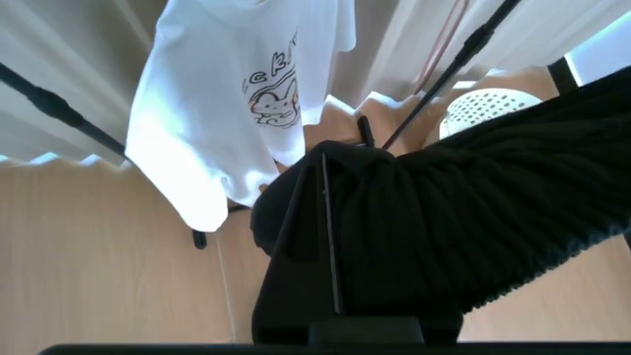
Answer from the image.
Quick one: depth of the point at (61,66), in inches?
29.0in.
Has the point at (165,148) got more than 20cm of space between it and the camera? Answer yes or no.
Yes.
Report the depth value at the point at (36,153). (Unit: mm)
1168mm.
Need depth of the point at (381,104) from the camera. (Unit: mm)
1456mm.
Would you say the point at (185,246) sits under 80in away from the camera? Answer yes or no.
Yes.
